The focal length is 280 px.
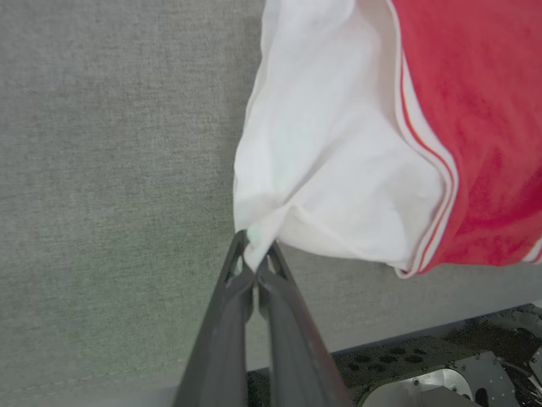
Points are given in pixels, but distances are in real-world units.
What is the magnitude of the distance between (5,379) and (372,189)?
18.7 centimetres

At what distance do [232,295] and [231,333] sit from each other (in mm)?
10

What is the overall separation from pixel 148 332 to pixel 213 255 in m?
0.044

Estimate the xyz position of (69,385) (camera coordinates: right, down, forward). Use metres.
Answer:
(-0.089, 0.080, 0.116)

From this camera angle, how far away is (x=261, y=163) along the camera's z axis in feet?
0.401

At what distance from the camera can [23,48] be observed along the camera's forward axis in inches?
4.19

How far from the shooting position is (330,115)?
13.3cm

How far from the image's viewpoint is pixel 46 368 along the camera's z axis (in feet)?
0.371

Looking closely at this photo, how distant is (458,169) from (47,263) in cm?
20.3

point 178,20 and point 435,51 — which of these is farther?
point 435,51

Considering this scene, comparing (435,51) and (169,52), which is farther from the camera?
(435,51)

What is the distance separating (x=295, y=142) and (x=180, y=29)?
0.072 metres

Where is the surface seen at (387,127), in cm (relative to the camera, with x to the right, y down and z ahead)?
(5.7, -3.8, 14.0)

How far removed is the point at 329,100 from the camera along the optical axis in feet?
0.433

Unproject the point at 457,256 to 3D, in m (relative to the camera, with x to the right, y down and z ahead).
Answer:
(0.104, 0.030, 0.161)

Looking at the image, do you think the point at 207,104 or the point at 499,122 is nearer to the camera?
the point at 207,104

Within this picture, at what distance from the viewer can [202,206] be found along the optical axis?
4.80 inches

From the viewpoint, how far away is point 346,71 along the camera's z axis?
13.4 centimetres

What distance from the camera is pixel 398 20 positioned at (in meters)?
0.136

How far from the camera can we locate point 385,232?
0.146 m

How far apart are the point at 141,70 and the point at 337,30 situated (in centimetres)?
9.2
